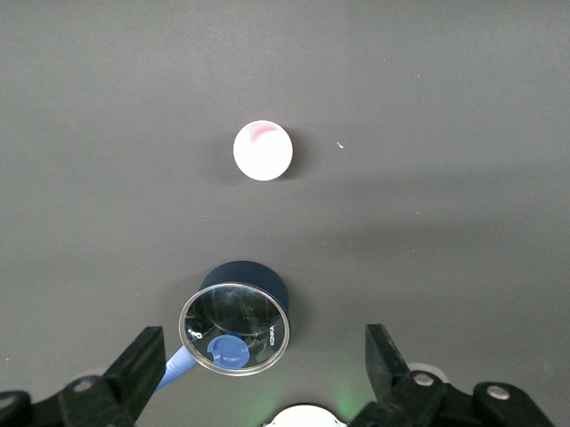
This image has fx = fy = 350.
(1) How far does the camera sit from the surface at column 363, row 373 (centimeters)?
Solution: 65 cm.
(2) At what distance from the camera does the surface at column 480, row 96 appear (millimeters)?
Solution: 484 mm.
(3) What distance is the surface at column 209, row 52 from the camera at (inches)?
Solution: 19 in.
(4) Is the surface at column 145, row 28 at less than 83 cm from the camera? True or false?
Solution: True.
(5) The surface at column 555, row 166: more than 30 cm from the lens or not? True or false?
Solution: True.
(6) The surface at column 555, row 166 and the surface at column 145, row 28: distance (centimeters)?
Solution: 63 cm.
